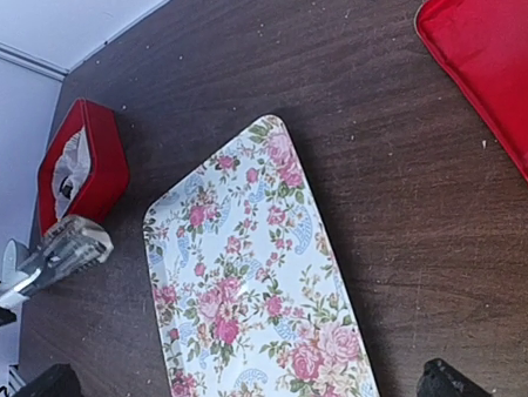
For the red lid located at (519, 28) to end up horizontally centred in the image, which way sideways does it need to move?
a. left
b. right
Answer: a
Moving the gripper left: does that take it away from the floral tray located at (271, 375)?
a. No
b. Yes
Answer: b
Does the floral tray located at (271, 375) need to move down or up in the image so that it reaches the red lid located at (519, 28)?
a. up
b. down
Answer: a
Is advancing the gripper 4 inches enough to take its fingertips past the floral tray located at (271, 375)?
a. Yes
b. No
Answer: b
